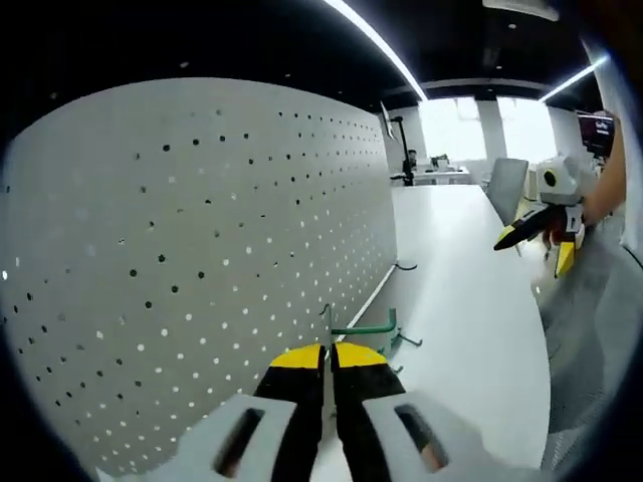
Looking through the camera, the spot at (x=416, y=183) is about 332.4 centimeters away.
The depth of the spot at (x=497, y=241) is 24.1 centimeters.
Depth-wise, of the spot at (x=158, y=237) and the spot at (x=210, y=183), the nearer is the spot at (x=158, y=237).
